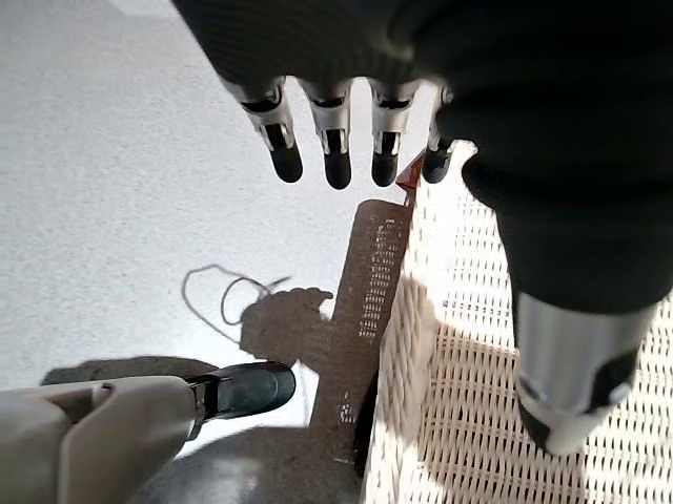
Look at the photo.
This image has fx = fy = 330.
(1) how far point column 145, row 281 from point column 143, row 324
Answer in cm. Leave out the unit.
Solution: 6.0
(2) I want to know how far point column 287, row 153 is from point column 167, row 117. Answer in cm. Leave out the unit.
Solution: 49.6
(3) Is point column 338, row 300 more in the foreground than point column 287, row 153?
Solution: no
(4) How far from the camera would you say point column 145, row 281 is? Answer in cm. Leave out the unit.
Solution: 46.5
